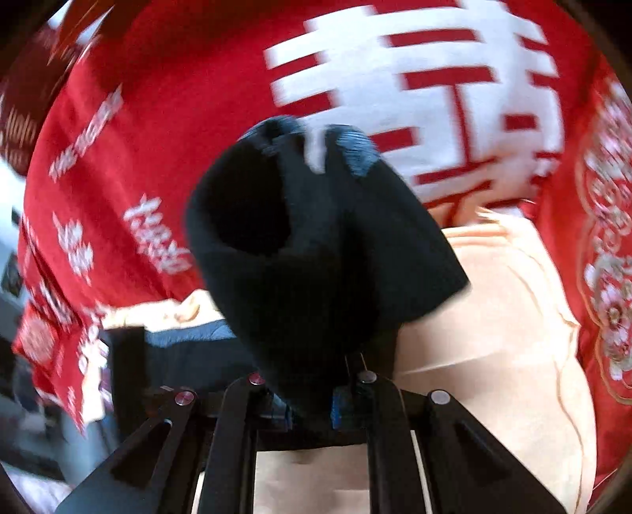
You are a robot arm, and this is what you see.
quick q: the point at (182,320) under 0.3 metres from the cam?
no

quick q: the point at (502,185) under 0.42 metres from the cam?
yes

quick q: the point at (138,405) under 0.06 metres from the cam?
no

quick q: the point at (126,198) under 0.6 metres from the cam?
yes

